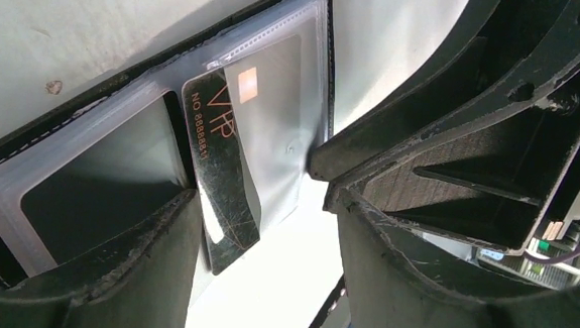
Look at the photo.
The distance from the camera to the dark glossy credit card at (222, 174) comes out to 15.4 centimeters.
Checking pixel (552, 117) against pixel (184, 244), the one with less depth is pixel (184, 244).
Relative to the camera, pixel (28, 196) sits at a depth of 10.2 centimeters.
